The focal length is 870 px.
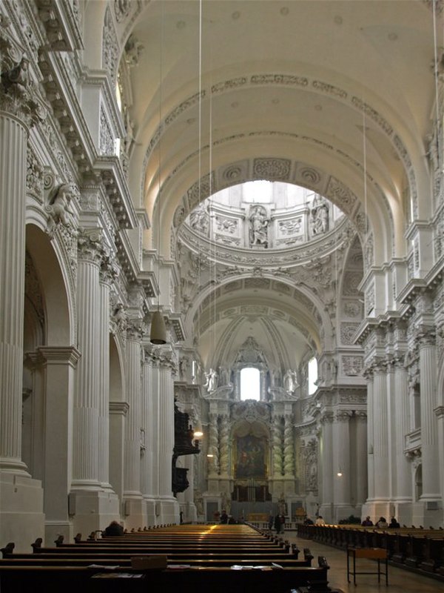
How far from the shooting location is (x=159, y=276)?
3203cm

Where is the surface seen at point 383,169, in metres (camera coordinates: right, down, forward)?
(5.58, -4.38, 30.20)

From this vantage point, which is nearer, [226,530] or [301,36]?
[226,530]

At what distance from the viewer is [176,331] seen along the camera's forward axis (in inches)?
1328

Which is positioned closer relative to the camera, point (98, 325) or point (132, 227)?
point (98, 325)

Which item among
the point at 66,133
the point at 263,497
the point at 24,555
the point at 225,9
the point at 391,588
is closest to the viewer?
the point at 24,555

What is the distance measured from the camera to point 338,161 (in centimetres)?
3148

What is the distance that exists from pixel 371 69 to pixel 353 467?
2290cm

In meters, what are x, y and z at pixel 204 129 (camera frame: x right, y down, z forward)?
(-0.59, -5.68, 29.75)

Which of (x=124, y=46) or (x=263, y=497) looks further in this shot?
(x=263, y=497)

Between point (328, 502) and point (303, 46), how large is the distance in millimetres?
25682

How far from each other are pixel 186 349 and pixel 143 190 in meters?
17.5

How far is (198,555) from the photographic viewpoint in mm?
8125

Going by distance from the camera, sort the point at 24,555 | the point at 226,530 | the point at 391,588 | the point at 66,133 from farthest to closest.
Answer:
1. the point at 226,530
2. the point at 66,133
3. the point at 391,588
4. the point at 24,555

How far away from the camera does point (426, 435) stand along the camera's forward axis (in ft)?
83.8

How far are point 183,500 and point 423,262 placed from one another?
79.0ft

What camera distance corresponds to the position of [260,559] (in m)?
7.82

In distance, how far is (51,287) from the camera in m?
16.1

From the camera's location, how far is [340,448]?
42781 millimetres

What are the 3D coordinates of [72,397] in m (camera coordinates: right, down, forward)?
(-2.83, 1.92, 16.61)

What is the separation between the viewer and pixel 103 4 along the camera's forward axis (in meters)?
18.5

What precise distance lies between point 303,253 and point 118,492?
24.5 metres

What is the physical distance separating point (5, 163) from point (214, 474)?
4770 centimetres
